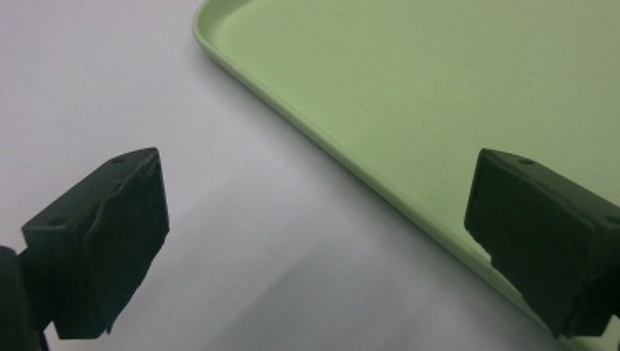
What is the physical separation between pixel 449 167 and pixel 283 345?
0.292 ft

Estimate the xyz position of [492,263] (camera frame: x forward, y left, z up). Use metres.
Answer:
(0.091, -0.045, -0.022)

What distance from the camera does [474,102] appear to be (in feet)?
0.515

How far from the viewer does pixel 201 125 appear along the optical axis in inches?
6.76

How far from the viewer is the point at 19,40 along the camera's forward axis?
232 millimetres

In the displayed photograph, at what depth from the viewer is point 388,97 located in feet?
0.539

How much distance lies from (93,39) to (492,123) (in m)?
0.232

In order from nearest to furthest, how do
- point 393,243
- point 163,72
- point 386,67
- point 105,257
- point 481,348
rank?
point 105,257 → point 481,348 → point 393,243 → point 386,67 → point 163,72

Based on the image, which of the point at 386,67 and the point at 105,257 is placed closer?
the point at 105,257

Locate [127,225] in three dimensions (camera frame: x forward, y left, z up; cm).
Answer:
(7.5, 3.9, -1.1)

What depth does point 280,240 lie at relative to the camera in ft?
0.445

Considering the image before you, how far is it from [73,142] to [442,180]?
0.569 ft

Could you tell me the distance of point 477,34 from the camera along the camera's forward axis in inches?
7.04

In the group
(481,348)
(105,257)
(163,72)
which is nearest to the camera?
(105,257)

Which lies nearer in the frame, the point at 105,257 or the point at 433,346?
the point at 105,257

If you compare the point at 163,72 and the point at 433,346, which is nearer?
the point at 433,346

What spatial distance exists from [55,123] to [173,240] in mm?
106

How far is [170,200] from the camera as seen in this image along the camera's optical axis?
0.494 ft

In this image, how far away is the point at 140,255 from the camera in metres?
0.080

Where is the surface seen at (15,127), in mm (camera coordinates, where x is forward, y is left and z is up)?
(186, 158, 26)

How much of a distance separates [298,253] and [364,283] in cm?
2.6

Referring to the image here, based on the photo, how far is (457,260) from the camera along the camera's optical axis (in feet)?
0.409

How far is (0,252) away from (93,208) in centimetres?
1.7
